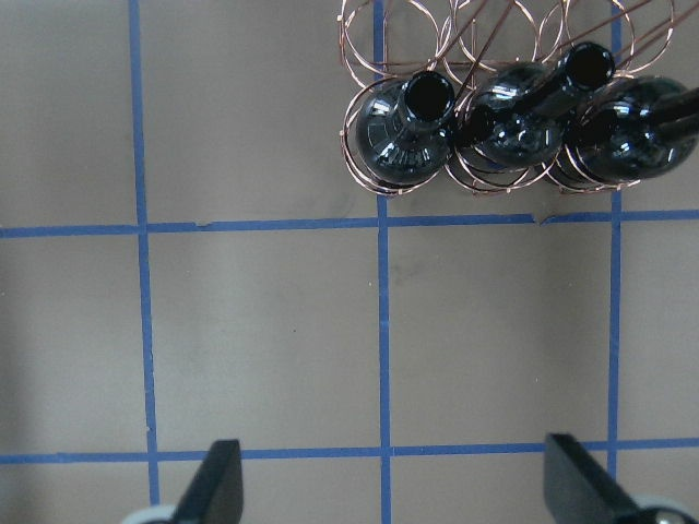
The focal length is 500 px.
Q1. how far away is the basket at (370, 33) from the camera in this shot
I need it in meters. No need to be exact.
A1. Its depth is about 0.50 m.

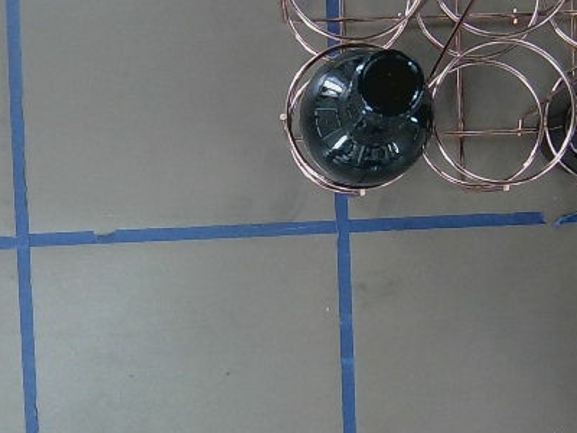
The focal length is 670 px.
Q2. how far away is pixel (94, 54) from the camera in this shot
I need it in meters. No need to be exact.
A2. Its depth is about 0.52 m.

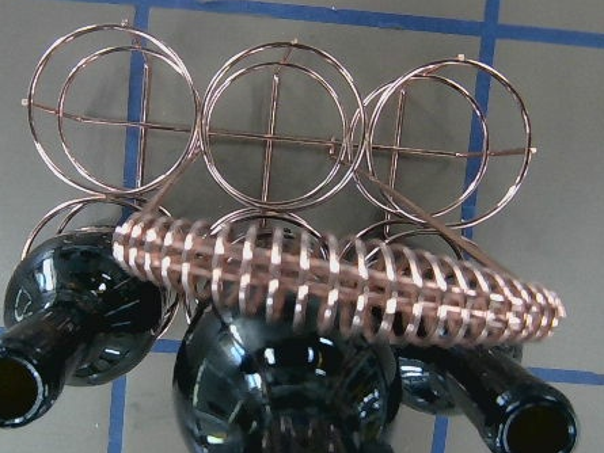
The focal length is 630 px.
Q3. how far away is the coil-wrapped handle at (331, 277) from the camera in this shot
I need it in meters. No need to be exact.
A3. Its depth is about 0.12 m.

